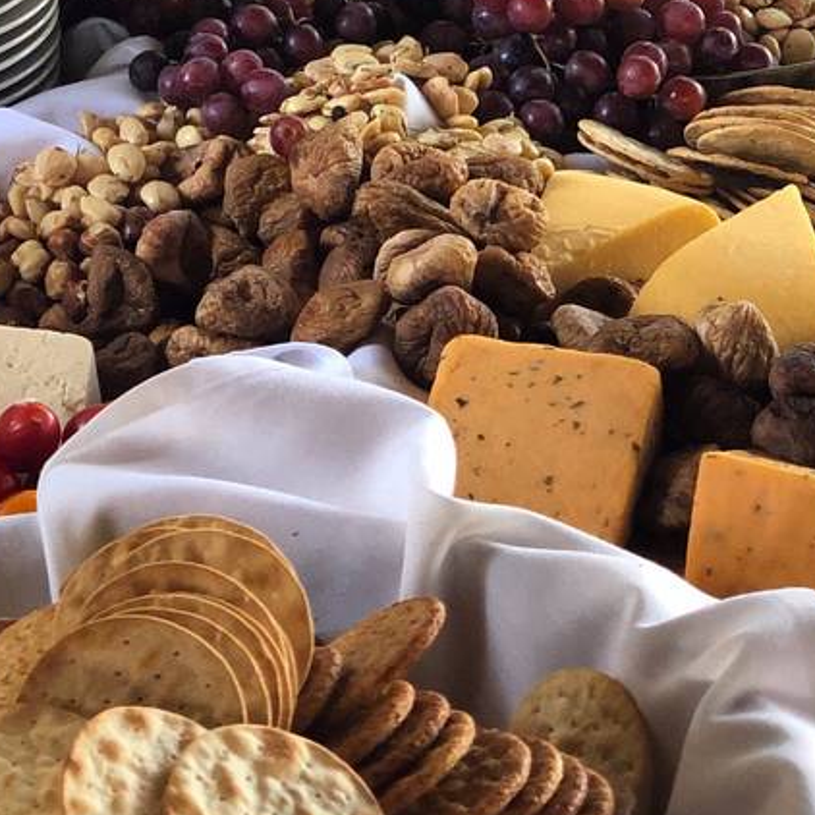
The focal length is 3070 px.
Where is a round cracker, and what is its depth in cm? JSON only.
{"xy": [136, 671], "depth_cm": 82.1}
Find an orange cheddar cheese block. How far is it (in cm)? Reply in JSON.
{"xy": [549, 429], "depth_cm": 106.9}
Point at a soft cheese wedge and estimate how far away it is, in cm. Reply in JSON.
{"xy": [754, 273], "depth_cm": 114.5}
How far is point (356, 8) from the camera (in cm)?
144.2
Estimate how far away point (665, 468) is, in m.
1.08
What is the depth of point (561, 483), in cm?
106.6
